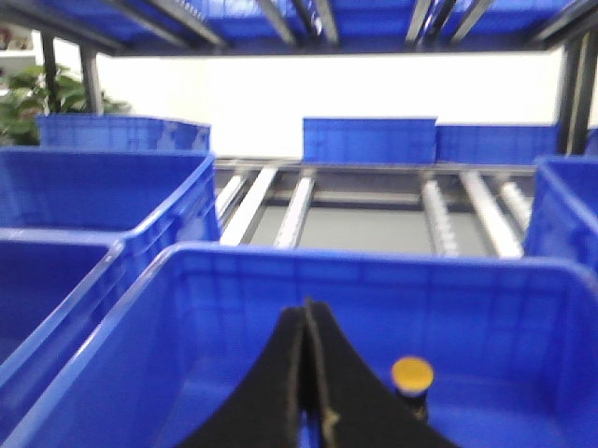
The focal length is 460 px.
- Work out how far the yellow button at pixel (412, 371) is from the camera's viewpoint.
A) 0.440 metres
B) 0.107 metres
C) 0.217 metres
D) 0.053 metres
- A
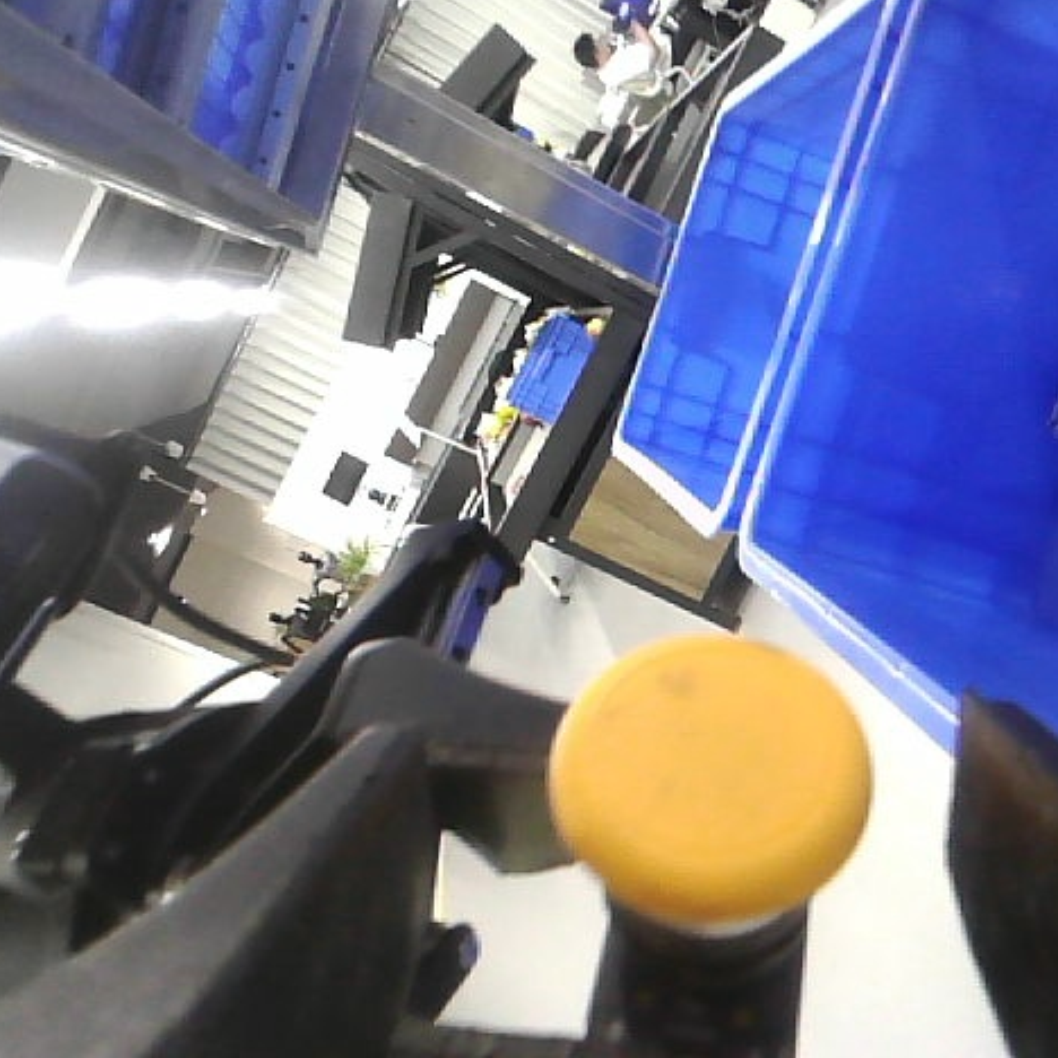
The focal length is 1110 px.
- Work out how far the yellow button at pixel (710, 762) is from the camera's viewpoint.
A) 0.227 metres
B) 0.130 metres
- B
